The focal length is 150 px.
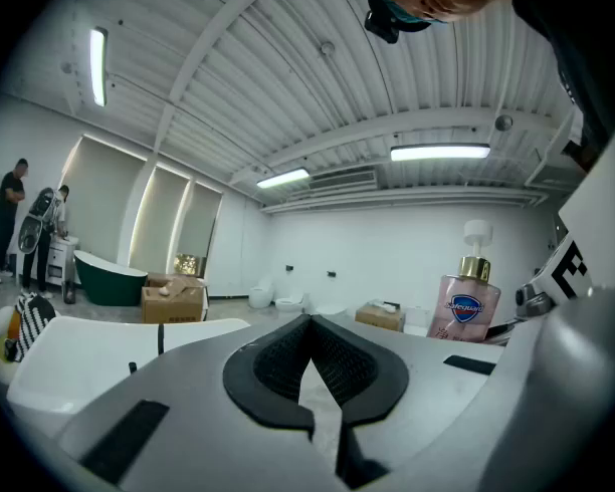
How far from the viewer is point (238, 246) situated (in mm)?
3586

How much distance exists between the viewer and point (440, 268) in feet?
6.57

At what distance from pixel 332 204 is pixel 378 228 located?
3.635ft

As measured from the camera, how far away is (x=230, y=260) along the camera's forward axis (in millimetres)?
3419

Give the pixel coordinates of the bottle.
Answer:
[468, 301]

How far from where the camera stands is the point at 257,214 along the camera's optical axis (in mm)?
4036

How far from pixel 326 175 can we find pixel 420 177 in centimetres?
168.3

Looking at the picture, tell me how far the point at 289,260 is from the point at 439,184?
3.51 meters

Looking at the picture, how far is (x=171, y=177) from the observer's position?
225.7 centimetres

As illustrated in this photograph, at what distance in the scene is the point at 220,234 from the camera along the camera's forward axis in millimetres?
3221

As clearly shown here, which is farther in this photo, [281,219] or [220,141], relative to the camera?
[281,219]

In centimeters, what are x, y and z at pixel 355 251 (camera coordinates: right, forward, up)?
(91.8, 284.8, -10.9)

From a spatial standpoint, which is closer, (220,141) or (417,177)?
(220,141)

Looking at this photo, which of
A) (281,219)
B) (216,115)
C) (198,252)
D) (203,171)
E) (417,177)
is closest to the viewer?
(216,115)

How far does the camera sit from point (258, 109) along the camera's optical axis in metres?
1.38

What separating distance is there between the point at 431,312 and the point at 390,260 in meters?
1.12

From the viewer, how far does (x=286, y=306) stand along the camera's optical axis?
2.60 metres

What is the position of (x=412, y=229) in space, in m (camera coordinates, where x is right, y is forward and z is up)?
(1.838, 2.347, 0.280)
